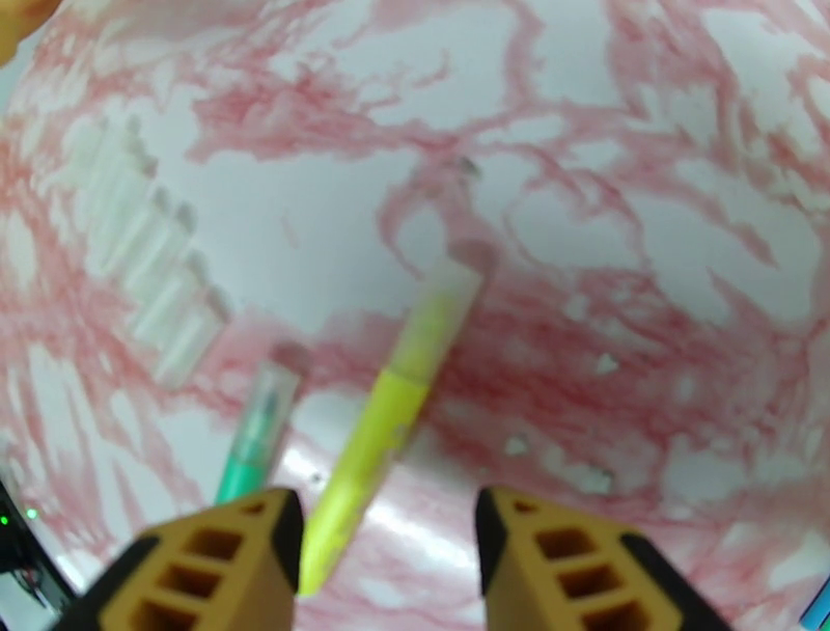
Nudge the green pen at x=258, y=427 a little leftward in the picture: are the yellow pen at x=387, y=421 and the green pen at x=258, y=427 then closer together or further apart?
further apart
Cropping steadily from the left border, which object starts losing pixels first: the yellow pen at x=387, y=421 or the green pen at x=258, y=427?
the green pen
